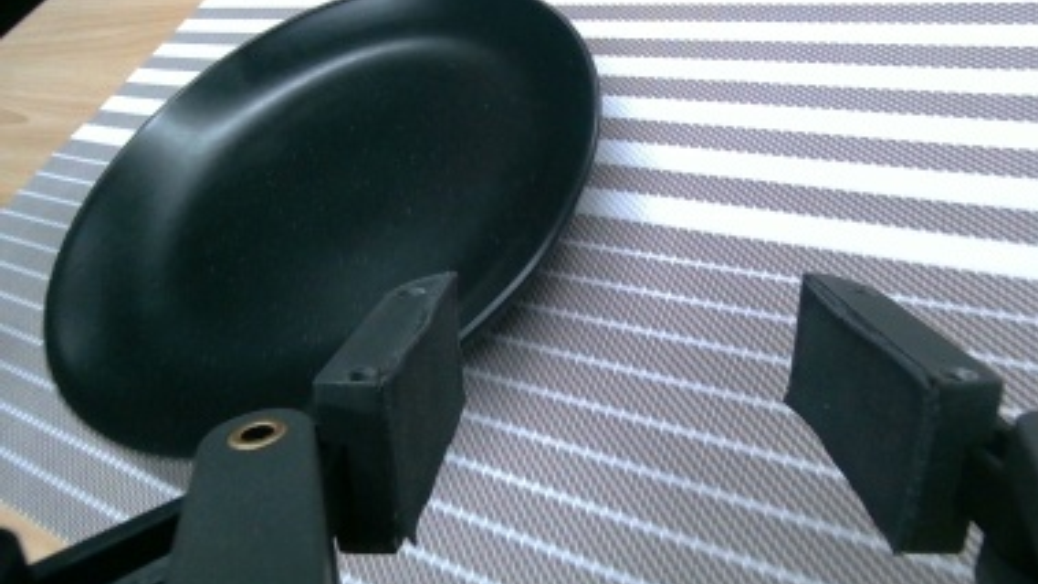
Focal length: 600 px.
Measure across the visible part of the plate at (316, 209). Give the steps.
Real span ≈ 20.6 cm
Opposite edges: (44, 331), (590, 71)
Span in pixels = √((590 - 44)² + (331 - 71)²) = 605 px
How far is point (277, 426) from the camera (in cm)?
6.8
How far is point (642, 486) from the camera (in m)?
0.151
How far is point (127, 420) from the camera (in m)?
0.176
